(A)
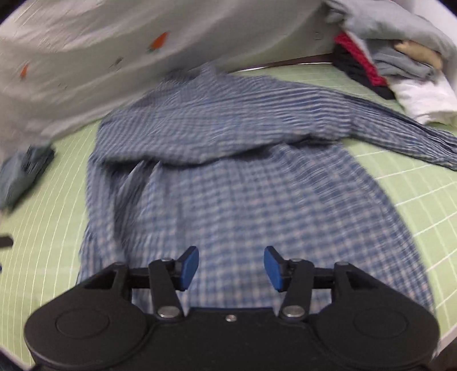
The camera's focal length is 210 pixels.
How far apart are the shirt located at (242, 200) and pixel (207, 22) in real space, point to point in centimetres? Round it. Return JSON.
{"estimate_cm": 44}
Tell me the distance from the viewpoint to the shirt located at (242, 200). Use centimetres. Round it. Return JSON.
{"estimate_cm": 24}
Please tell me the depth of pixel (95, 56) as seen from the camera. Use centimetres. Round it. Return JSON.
{"estimate_cm": 37}
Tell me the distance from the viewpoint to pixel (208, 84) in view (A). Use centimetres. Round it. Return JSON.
{"estimate_cm": 38}
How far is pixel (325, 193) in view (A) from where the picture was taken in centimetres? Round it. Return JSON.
{"estimate_cm": 22}
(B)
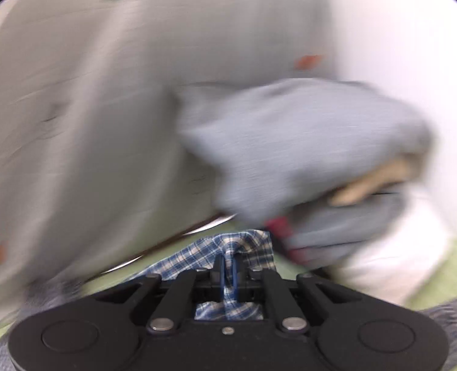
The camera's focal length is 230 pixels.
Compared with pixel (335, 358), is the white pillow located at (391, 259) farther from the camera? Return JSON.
{"estimate": true}
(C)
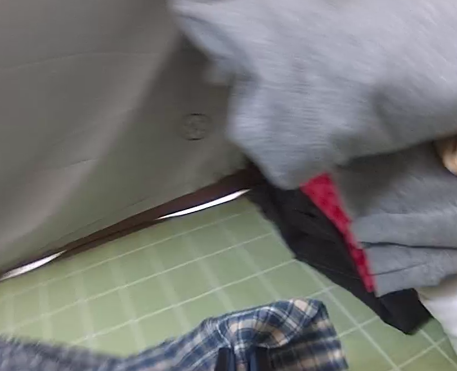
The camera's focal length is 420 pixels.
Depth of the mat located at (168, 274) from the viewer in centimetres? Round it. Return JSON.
{"estimate_cm": 36}
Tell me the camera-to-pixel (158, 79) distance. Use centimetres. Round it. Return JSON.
{"estimate_cm": 34}
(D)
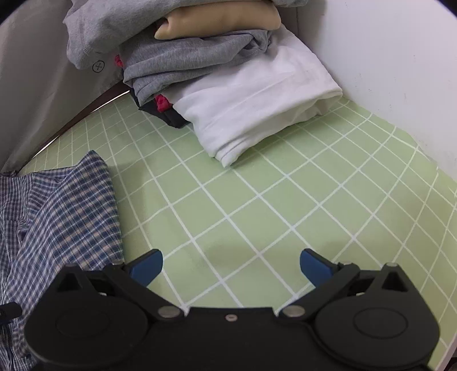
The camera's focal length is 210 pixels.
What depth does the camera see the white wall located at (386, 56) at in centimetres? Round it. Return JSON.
{"estimate_cm": 18}
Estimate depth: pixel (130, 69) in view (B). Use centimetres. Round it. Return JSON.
{"estimate_cm": 25}
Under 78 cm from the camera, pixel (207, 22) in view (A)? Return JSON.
{"estimate": true}
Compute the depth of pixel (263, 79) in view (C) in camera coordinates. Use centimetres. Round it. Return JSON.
{"estimate_cm": 19}
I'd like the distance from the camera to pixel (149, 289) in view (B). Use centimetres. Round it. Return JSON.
{"estimate_cm": 7}
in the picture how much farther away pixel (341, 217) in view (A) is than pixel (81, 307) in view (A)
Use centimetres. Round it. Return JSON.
{"estimate_cm": 16}
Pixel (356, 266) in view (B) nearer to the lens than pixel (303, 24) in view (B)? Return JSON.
{"estimate": true}
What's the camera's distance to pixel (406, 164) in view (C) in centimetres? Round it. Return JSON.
{"estimate_cm": 21}
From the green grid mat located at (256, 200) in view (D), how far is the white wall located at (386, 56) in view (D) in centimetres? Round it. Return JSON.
{"estimate_cm": 27}
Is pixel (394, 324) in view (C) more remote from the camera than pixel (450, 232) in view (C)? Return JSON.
{"estimate": true}
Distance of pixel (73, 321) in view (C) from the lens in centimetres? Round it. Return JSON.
{"estimate_cm": 32}
